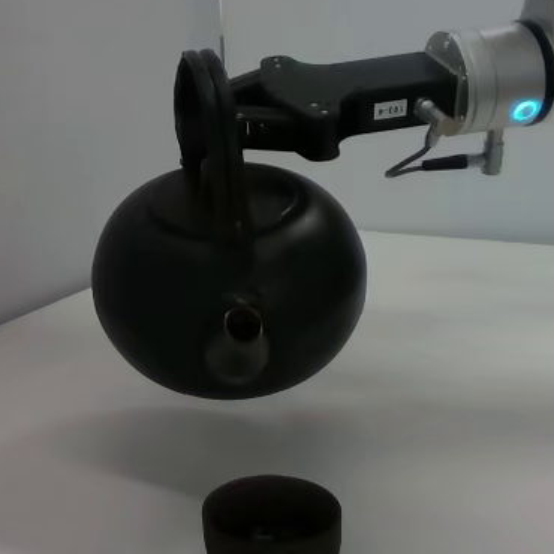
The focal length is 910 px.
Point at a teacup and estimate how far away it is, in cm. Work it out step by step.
Pixel: (271, 518)
Endpoints: (202, 514), (340, 514)
Apparent size = 340 - 202 = 138 px
Real size ≈ 5.0 cm
Depth = focal length × real size / apparent size = 910 × 5.0 / 138 = 33.0 cm
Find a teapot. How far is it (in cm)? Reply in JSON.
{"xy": [228, 279], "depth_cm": 36.7}
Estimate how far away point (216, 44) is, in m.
0.937
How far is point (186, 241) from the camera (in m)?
0.375
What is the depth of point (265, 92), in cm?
44.2
